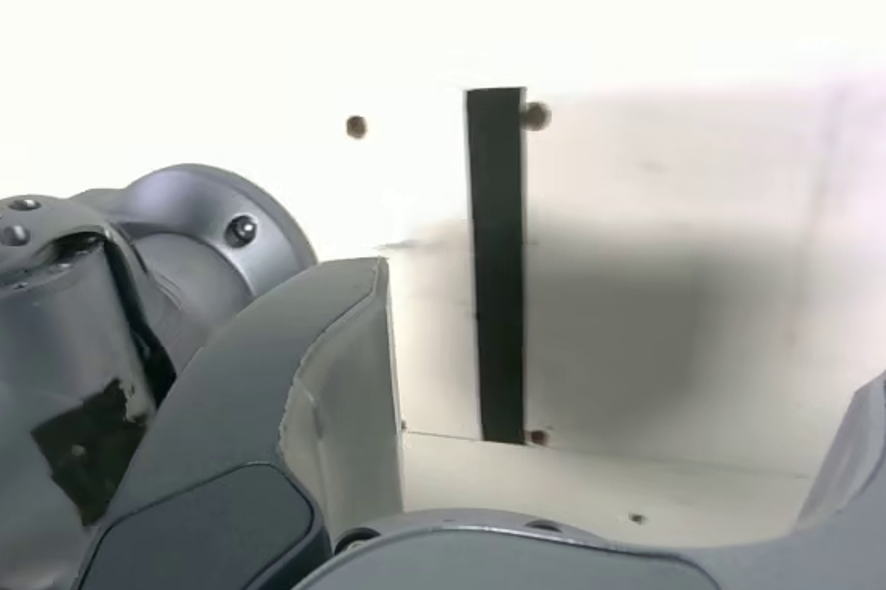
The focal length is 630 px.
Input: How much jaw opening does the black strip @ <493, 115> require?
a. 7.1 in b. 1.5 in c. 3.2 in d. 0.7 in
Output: d
